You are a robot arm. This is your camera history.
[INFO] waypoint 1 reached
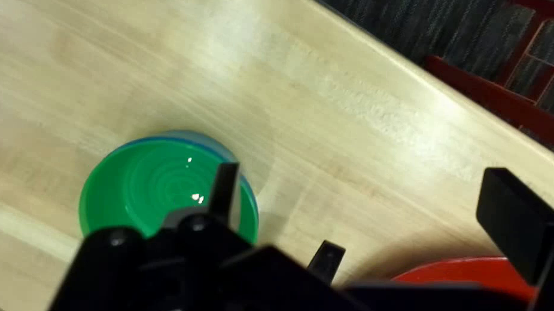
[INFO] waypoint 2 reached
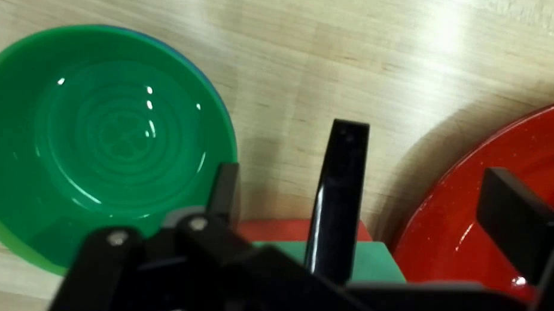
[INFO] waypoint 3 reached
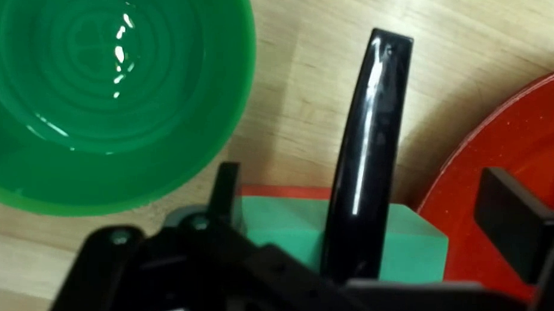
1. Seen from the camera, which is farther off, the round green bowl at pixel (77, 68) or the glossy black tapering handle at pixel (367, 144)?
the round green bowl
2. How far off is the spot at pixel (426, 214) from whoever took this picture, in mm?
approximately 217 millimeters
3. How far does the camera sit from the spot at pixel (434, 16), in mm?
approximately 221 millimeters
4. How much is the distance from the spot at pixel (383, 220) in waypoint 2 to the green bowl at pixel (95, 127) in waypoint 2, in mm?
approximately 177 millimeters
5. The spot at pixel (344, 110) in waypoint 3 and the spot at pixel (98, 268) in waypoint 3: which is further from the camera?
the spot at pixel (344, 110) in waypoint 3
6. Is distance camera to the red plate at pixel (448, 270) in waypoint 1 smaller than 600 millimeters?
yes
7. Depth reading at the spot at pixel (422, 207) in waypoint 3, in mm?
approximately 213 millimeters
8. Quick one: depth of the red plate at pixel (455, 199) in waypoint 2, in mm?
approximately 251 millimeters
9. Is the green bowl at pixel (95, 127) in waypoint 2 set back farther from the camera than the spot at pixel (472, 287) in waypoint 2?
yes
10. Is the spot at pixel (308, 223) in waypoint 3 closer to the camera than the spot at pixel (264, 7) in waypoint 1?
yes
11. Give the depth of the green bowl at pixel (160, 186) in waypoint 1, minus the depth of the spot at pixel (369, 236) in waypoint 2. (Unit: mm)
77 millimeters
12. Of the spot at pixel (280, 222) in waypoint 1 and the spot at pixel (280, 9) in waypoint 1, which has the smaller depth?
the spot at pixel (280, 9) in waypoint 1
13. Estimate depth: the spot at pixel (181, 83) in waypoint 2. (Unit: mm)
approximately 214 millimeters
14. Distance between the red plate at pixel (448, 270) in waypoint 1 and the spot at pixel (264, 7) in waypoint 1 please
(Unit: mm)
approximately 240 millimeters
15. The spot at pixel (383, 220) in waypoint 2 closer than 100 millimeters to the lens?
no
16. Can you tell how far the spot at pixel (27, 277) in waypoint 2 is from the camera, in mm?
approximately 273 millimeters
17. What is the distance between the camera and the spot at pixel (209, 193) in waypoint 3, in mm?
approximately 224 millimeters
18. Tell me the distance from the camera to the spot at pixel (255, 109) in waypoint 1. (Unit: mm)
approximately 320 millimeters
